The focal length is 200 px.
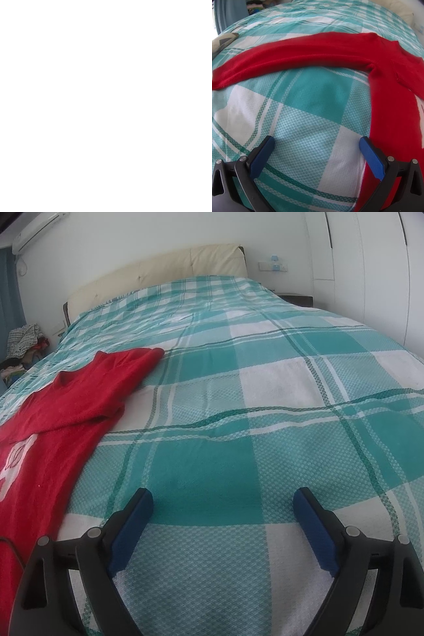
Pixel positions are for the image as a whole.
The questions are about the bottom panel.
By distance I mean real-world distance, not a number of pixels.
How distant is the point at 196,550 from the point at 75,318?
2.111 metres

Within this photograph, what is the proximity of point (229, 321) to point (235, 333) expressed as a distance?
0.322 feet

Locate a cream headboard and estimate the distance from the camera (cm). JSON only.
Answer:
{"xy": [161, 274], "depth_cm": 120.5}

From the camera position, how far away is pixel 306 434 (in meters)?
0.129

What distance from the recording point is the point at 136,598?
0.205ft

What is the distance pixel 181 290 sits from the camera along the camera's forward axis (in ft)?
3.781

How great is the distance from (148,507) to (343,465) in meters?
0.117

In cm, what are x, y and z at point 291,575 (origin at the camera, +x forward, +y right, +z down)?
(6.3, 3.3, 6.5)

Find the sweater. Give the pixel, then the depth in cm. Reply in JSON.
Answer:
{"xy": [56, 421], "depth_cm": 21.3}

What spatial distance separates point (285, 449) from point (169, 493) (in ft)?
0.254

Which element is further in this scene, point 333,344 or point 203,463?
point 333,344

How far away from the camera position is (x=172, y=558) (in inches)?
3.12

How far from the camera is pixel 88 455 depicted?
15.1 cm

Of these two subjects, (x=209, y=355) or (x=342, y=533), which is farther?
(x=209, y=355)

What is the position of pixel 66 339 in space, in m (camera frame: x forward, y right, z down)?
(1.231, -1.206, -0.712)

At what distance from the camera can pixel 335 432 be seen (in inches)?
4.92

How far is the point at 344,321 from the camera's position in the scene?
274mm

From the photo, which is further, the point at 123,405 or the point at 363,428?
the point at 123,405

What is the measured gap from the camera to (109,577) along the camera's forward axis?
0.045 m
